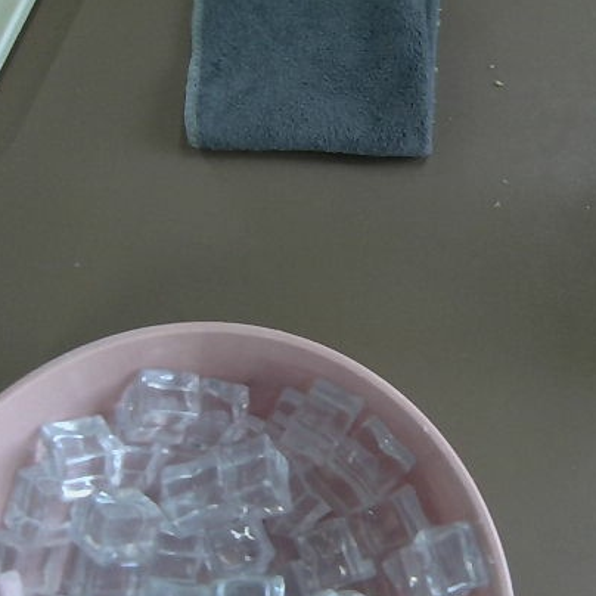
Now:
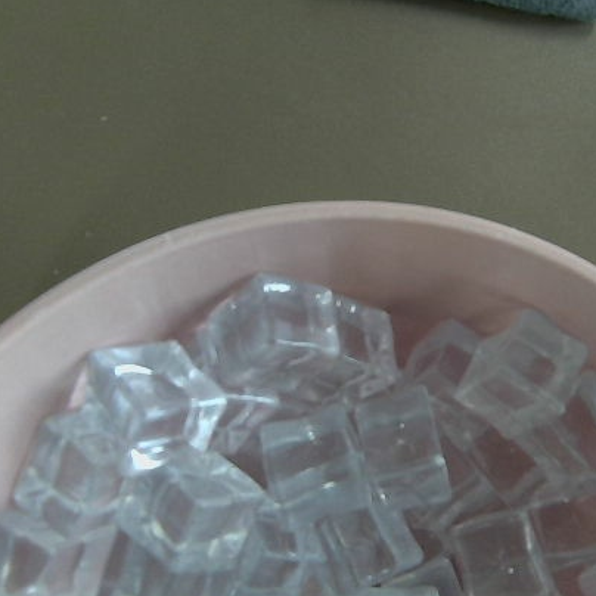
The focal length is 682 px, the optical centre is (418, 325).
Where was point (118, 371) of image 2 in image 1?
[56, 437]
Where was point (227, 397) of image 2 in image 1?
[128, 450]
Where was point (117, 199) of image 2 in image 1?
[85, 320]
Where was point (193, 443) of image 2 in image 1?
[113, 480]
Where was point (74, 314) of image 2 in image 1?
[24, 404]
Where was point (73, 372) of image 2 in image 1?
[33, 438]
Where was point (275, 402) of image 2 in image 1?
[168, 451]
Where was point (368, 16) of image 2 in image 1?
[258, 173]
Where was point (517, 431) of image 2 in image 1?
[328, 460]
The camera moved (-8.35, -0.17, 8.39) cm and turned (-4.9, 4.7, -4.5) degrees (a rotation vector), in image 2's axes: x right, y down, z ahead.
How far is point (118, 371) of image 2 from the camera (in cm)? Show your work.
In image 1: (56, 437)
Lens distortion: small
Corrected for the turn = (56, 437) rotated by (4.9, -4.7, 4.5) degrees = (-21, 350)
Shift in x = -21 - 118 = -139 px
Pixels from centre = -21 - 418 = -439 px
Depth = (focal length * move right - pixels from centre * move ahead) / shift = (682 * (-8.35) - (-439) * 8.39) / (-139) = (-5694.7 - (-3683.21)) / (-139) = -2011.49 / (-139) = 14.5 cm
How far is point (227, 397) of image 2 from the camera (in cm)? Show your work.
In image 1: (128, 450)
Lens distortion: small
Corrected for the turn = (128, 450) rotated by (4.9, -4.7, 4.5) degrees = (56, 368)
Shift in x = 56 - 227 = -171 px
Pixels from centre = 56 - 418 = -362 px
Depth = (focal length * move right - pixels from centre * move ahead) / shift = (682 * (-8.35) - (-362) * 8.39) / (-171) = (-5694.7 - (-3037.18)) / (-171) = -2657.52 / (-171) = 15.5 cm
